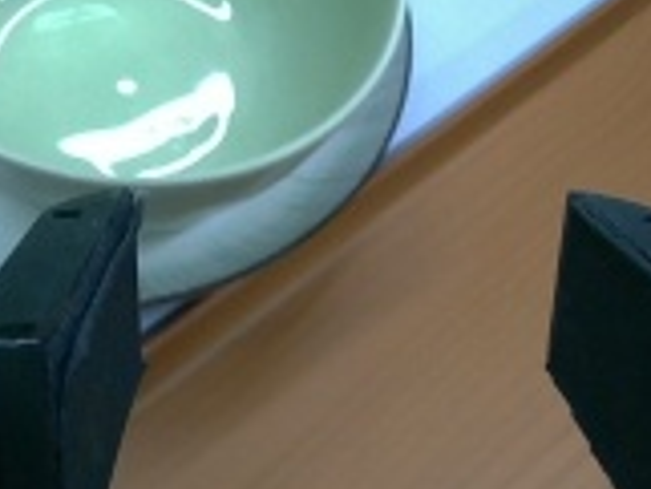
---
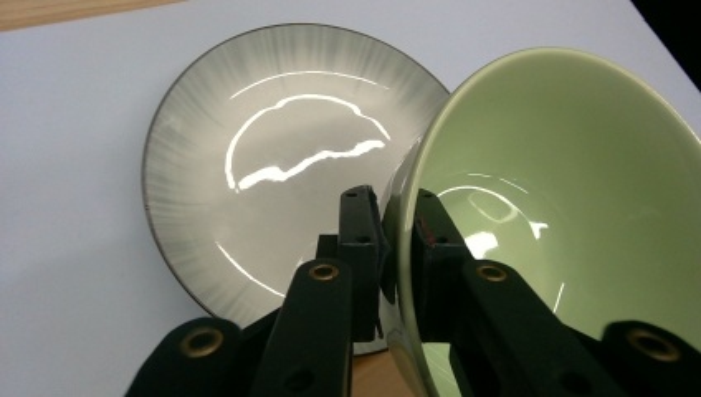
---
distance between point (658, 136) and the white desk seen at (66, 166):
0.240 metres.
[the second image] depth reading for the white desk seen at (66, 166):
0.175 metres.
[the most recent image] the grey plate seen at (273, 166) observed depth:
0.199 metres.
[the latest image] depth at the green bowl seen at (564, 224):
0.148 metres.
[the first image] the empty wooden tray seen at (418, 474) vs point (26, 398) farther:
The empty wooden tray seen at (418, 474).
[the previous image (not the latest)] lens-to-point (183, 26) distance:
0.254 metres.
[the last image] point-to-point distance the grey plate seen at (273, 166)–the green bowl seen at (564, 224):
0.144 metres.
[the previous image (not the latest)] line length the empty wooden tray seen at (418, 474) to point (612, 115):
0.133 metres.
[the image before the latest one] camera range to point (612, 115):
0.281 metres.
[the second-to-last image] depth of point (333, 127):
0.175 metres.
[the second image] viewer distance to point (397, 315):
0.079 metres.
